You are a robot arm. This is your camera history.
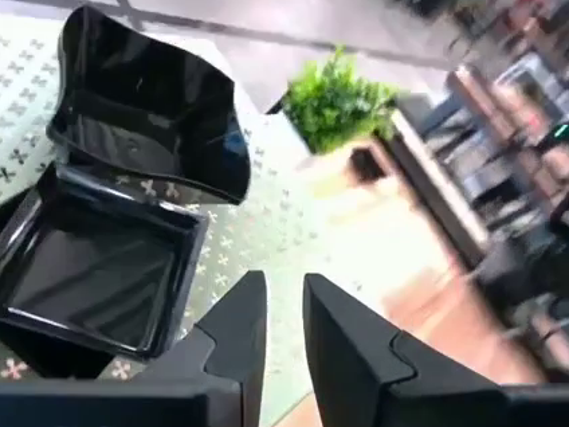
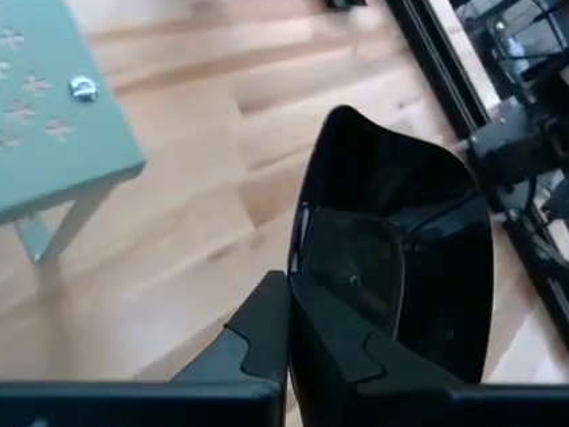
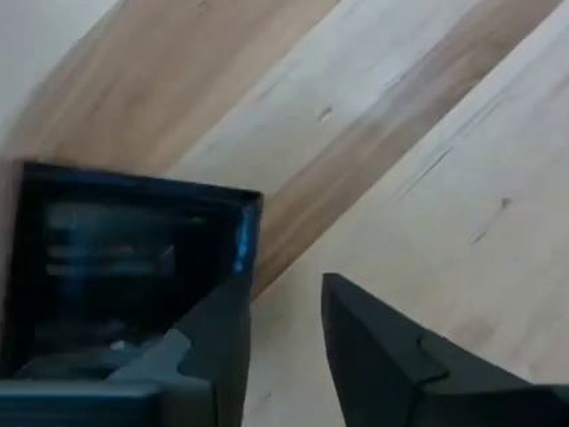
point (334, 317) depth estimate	0.09 meters
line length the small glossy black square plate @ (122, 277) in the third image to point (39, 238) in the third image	0.03 meters
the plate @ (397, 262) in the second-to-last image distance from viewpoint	0.16 meters
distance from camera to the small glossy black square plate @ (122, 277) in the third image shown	0.12 meters
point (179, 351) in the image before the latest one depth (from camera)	0.29 meters
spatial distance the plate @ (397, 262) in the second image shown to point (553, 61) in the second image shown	0.28 meters
